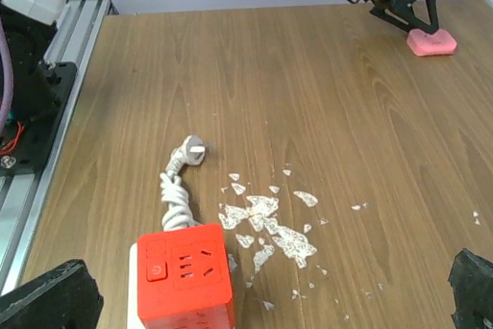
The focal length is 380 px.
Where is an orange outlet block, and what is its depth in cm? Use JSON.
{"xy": [184, 289], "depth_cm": 23.9}
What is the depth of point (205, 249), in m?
0.258
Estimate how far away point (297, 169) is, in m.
0.422
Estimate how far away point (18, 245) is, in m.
0.353
